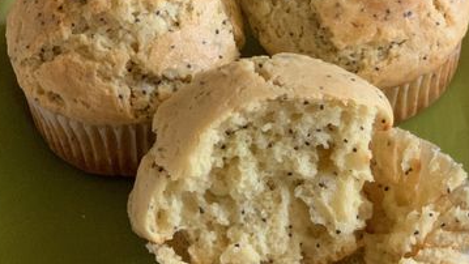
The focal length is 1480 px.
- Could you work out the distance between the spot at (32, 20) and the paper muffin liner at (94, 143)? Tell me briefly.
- It's about 4 cm.
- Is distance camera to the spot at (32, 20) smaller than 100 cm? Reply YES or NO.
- YES
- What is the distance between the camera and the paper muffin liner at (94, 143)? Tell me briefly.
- Roughly 46 cm.
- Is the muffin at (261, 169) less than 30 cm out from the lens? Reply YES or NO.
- NO
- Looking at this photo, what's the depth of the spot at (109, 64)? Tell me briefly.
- The spot at (109, 64) sits about 44 cm away.
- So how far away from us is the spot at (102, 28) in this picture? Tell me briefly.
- It's roughly 45 cm from the lens.
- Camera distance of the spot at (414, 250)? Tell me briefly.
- Depth: 41 cm.
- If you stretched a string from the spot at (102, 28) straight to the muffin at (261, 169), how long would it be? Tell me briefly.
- Estimated: 7 cm.
